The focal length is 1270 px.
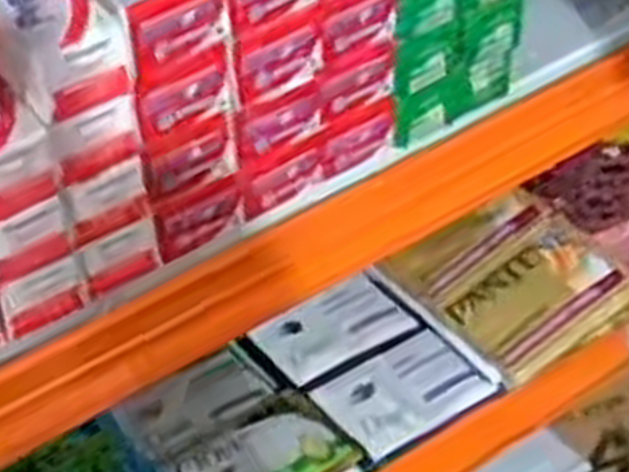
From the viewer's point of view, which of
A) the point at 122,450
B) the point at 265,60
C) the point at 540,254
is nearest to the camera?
the point at 265,60

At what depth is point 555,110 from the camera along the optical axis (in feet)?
2.048

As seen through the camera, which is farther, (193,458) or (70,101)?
(193,458)

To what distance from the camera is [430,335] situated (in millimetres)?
720

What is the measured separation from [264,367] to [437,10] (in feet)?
0.886

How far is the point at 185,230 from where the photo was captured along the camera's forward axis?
485 millimetres

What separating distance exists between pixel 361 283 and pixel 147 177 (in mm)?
322

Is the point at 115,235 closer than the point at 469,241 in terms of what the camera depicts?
Yes

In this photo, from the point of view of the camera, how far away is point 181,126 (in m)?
0.455

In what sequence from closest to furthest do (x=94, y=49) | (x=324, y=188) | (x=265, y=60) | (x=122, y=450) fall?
(x=94, y=49) < (x=265, y=60) < (x=324, y=188) < (x=122, y=450)

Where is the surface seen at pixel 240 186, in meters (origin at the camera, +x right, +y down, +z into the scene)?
(-0.029, -0.019, 0.489)

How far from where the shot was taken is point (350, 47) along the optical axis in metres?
0.489

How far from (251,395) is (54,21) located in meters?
0.324

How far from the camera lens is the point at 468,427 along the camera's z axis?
2.316 ft

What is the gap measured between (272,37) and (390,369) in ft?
0.966

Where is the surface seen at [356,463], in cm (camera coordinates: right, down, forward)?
(2.1, 11.4, 64.7)

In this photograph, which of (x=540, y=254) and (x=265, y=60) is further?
(x=540, y=254)

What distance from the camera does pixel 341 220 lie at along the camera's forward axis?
0.633 metres

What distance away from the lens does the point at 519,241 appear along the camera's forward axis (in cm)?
72.6

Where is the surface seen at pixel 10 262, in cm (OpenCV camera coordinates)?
(-10.5, 0.9, 43.4)

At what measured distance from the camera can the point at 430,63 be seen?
20.60 inches

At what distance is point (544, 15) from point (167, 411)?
0.282 metres

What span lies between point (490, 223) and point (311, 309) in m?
0.113
